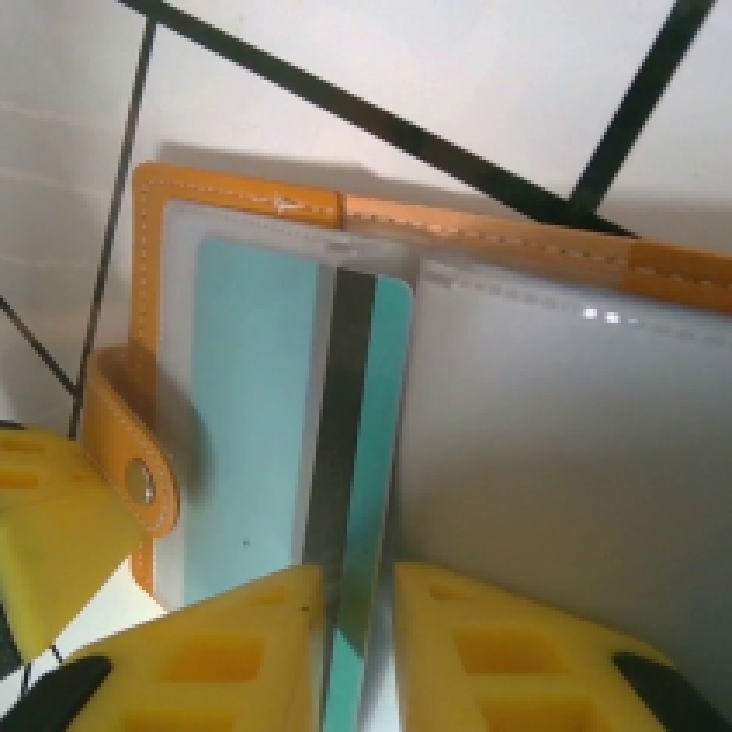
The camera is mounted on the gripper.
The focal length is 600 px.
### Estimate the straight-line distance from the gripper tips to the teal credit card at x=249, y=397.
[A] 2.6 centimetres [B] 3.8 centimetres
[B]

